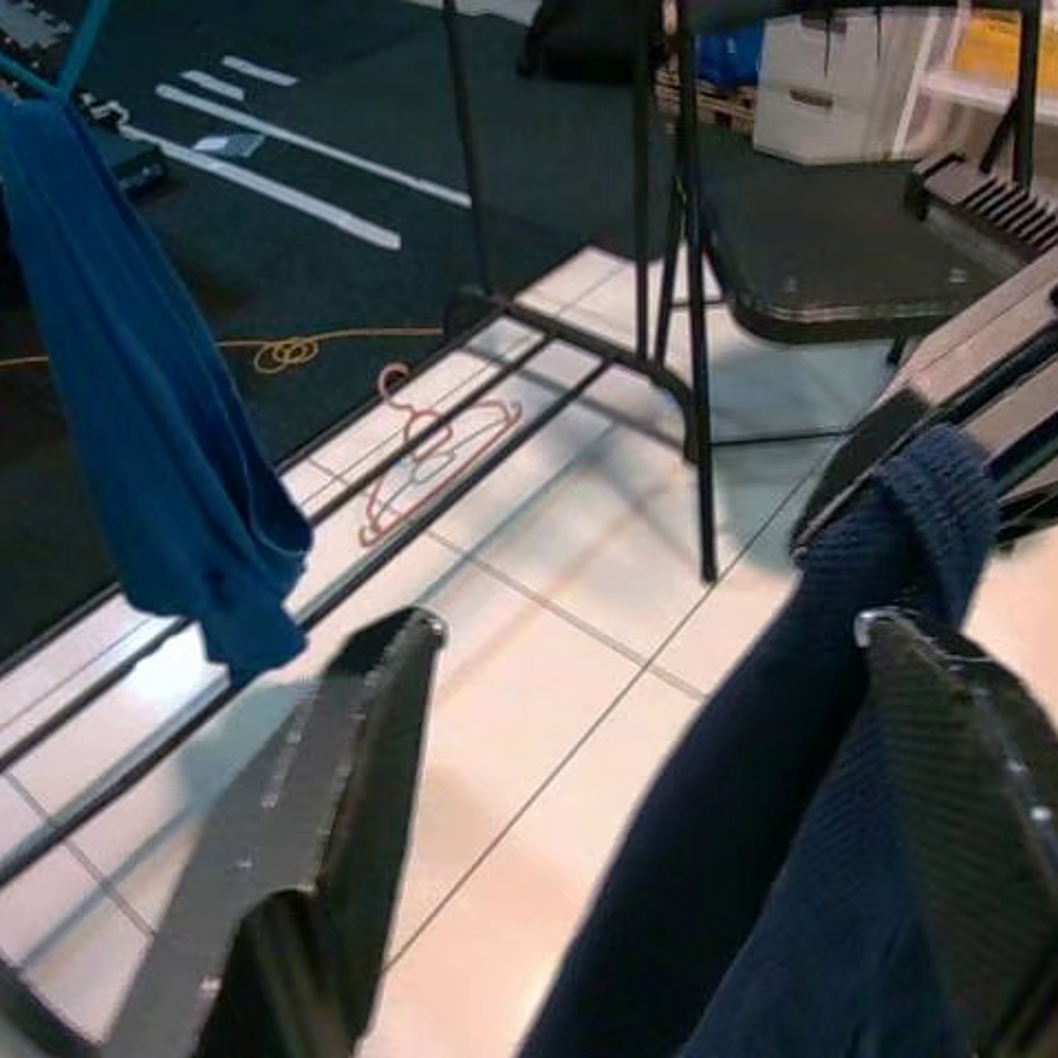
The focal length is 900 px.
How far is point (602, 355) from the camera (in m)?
1.306
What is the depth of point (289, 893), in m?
0.066
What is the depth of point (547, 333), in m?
1.358
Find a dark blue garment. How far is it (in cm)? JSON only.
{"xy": [208, 534], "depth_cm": 76.1}
